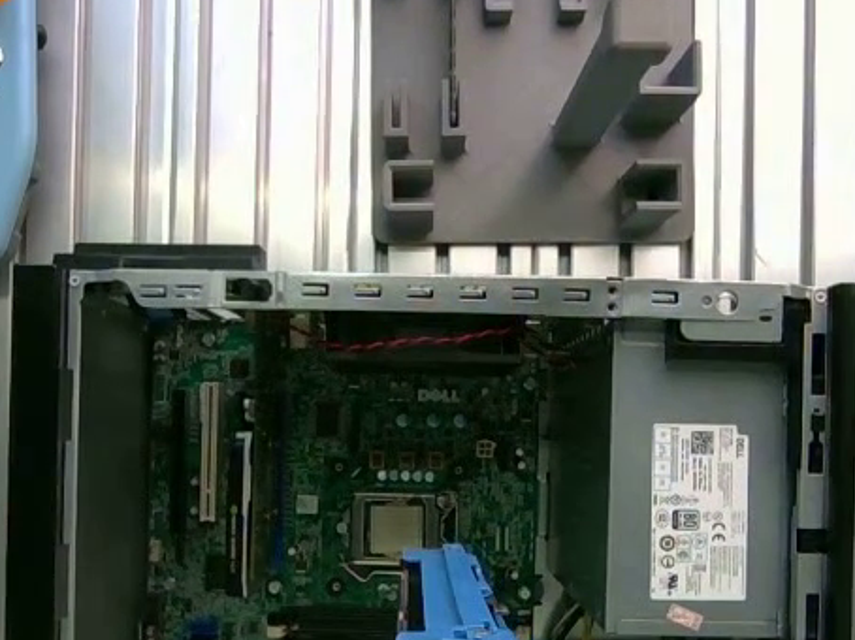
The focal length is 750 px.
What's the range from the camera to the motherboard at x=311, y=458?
About 46.8cm
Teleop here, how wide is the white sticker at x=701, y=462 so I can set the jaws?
About 4.2cm
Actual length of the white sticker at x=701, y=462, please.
About 7.6cm
